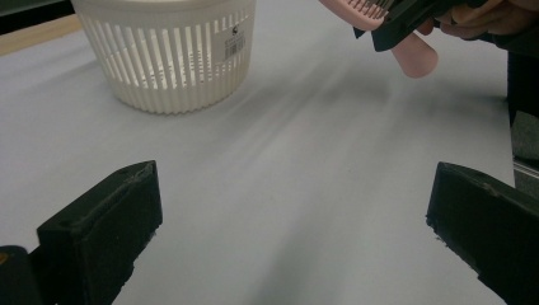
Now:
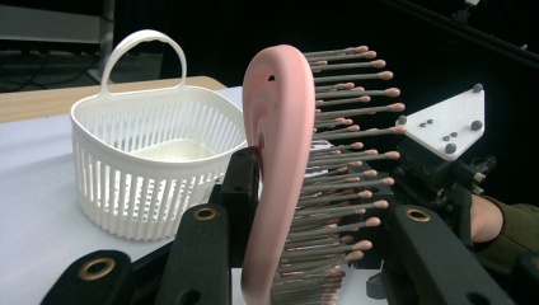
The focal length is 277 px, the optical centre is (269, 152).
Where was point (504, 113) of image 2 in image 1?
out of view
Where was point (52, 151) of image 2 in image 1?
[77, 62]
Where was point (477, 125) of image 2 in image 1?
out of view
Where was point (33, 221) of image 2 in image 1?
[81, 115]
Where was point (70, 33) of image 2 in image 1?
out of view
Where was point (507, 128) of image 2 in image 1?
out of view
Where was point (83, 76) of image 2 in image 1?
hidden
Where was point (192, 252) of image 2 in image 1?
on the gripper
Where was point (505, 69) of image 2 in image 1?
out of view
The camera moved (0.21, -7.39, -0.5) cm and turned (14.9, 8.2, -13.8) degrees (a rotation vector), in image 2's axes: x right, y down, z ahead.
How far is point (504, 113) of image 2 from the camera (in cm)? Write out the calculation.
Match in image 1: out of view, so can't triangulate
Depth by eye ≈ 104.1 cm
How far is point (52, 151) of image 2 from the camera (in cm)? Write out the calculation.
Match in image 1: (77, 62)
Lens distortion: small
Corrected for the turn = (77, 62) rotated by (-14.9, -8.2, 13.8) degrees = (50, 82)
Disparity in y = 82 - 151 = -69 px
Pixels from centre = 82 - 152 = -70 px
Depth = (focal length * move down - pixels from centre * move ahead) / disparity = (277 * (-7.39) - (-70) * (-0.5)) / (-69) = (-2047.03 - 35) / (-69) = -2082.03 / (-69) = 30.2 cm
